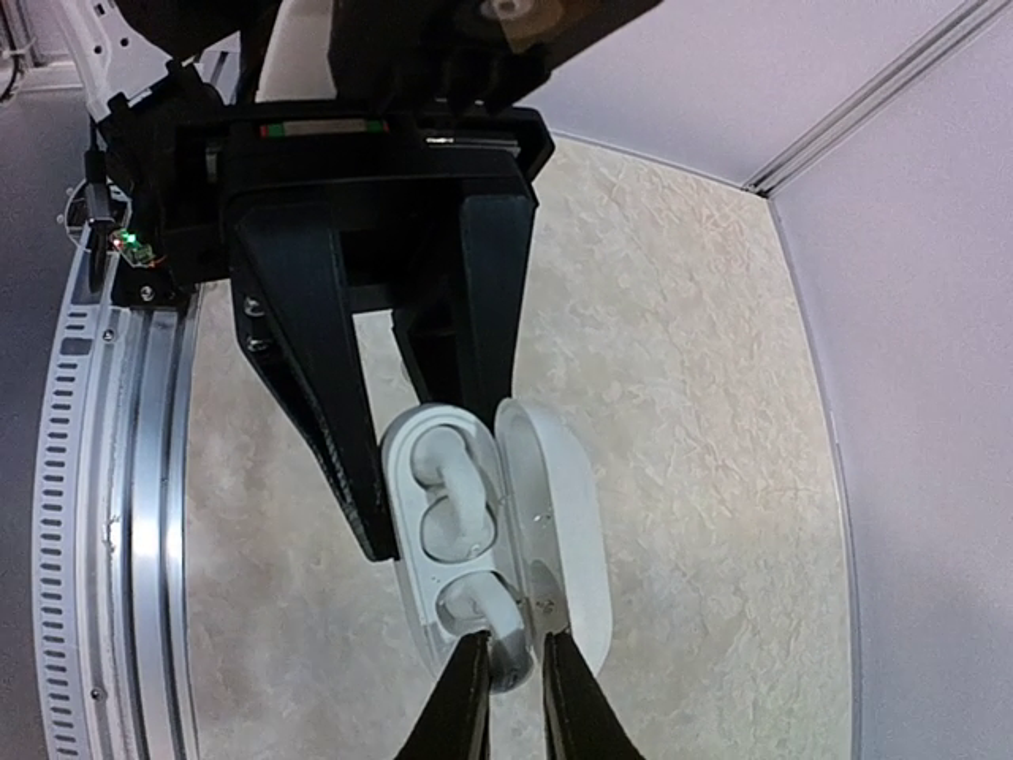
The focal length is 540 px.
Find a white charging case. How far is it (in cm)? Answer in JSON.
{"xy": [546, 553], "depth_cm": 9.8}
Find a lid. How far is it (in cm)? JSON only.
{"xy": [546, 466], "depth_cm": 9.7}
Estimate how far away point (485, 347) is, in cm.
11.8
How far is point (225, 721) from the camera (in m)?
0.297
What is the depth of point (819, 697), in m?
0.487
